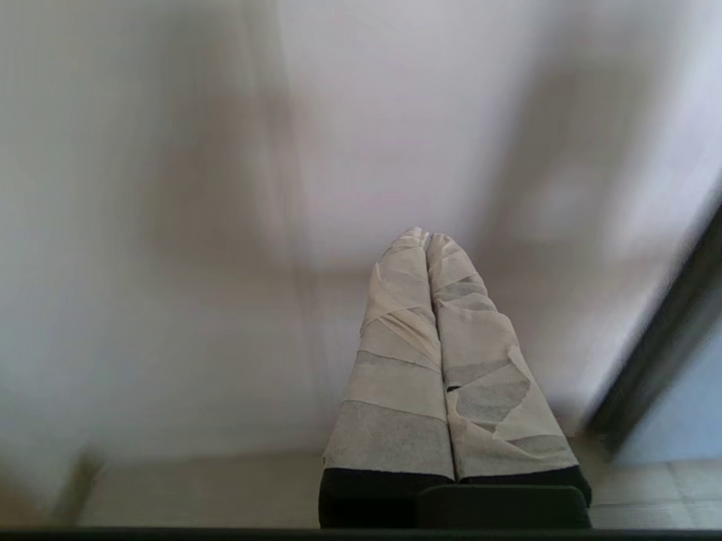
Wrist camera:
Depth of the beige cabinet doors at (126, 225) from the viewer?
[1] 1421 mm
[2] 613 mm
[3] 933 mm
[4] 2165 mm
[2]
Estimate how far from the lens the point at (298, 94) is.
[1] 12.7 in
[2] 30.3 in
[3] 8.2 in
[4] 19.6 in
[4]
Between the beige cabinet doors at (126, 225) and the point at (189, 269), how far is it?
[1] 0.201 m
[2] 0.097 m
[2]
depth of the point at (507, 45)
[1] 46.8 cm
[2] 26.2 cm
[1]
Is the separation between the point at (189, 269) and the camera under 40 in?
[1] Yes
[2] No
[1]
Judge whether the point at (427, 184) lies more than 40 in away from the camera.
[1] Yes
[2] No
[2]
